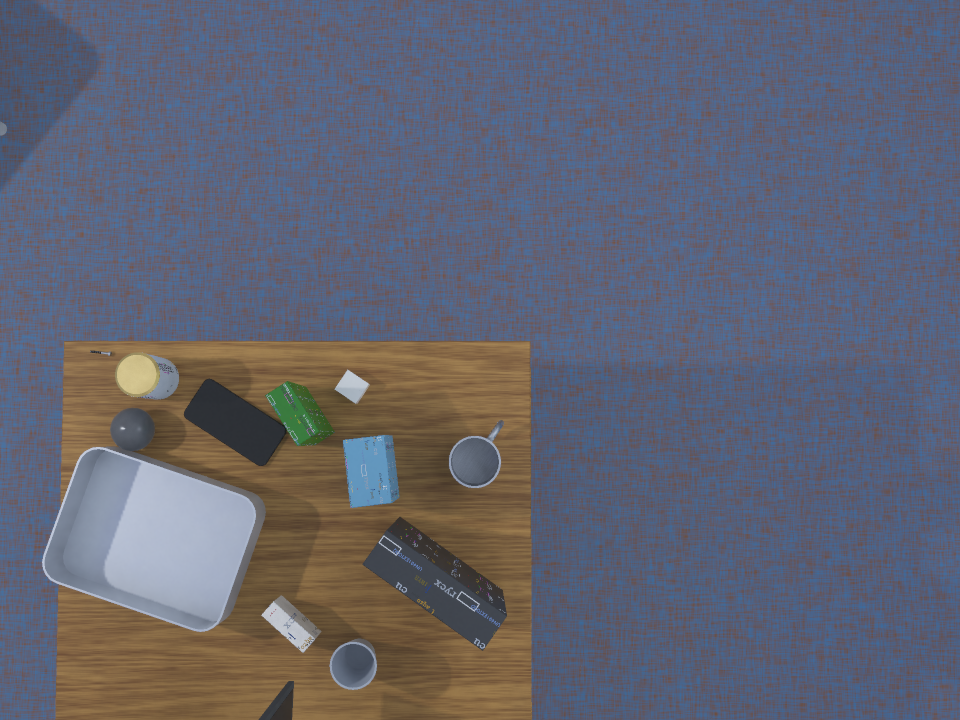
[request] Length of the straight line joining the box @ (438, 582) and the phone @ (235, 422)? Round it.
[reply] ~0.5m.
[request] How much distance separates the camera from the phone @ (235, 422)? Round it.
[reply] ~1.8m.
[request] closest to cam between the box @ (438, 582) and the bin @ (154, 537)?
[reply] The box.
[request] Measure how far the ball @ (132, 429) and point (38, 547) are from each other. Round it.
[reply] ~0.9m.
